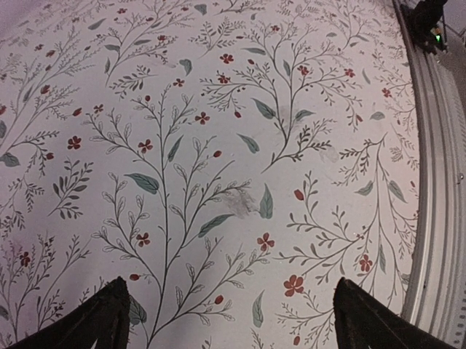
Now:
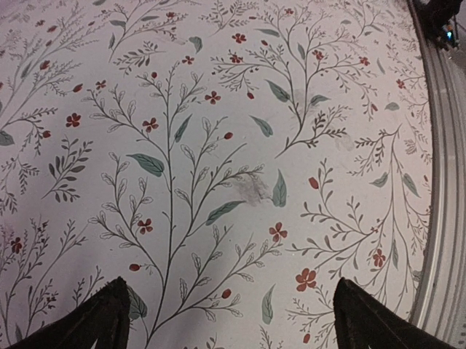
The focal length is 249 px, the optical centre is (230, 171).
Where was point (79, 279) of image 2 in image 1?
[84, 289]
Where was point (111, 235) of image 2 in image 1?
[112, 249]
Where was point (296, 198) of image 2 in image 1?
[282, 209]
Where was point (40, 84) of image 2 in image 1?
[42, 108]
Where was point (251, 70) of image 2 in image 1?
[238, 90]
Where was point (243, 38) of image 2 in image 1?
[230, 59]
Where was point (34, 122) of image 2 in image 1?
[38, 144]
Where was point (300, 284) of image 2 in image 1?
[288, 290]
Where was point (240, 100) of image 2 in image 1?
[228, 119]
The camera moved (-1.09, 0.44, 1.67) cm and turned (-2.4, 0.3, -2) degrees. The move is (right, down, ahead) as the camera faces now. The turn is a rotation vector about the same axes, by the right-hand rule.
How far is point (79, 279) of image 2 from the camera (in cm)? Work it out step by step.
Match in image 1: (84, 289)
Lens distortion: too large to triangulate
Depth ≈ 15.7 cm
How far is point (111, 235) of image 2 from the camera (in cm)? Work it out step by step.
Match in image 1: (112, 249)
Lens distortion: too large to triangulate
Depth ≈ 17.3 cm
